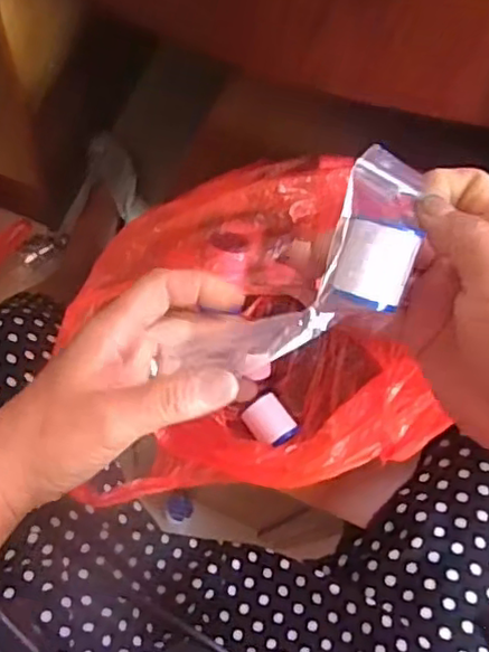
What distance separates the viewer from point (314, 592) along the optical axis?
1.732 feet

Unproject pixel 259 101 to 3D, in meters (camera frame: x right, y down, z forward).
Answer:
(0.010, -0.191, 0.616)

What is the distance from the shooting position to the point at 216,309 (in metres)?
0.363

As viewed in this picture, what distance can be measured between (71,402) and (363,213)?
150 millimetres

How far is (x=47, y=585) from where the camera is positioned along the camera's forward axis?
0.456 m

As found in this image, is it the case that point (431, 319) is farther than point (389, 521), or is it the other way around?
point (389, 521)

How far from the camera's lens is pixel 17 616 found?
0.437 metres

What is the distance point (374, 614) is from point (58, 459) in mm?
296

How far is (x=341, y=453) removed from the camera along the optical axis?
489 millimetres

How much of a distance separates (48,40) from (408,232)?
0.590m

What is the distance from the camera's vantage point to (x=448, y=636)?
18.76 inches

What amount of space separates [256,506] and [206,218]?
46.8 cm

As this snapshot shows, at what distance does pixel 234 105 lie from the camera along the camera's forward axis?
63.1cm

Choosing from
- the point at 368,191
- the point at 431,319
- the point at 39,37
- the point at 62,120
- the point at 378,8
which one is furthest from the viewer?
the point at 62,120

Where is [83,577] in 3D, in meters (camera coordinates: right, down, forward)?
(-0.110, 0.173, 0.468)

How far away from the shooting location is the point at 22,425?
0.302 meters

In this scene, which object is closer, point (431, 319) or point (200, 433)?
point (431, 319)

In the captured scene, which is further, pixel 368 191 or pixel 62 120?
pixel 62 120

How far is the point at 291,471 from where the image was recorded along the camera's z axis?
49.1 cm

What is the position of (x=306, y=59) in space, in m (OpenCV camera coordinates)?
(0.041, -0.187, 0.515)

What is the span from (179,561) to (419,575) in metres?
0.171

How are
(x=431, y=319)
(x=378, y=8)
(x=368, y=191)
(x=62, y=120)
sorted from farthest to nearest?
(x=62, y=120) > (x=378, y=8) > (x=431, y=319) > (x=368, y=191)

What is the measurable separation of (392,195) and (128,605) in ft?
1.074
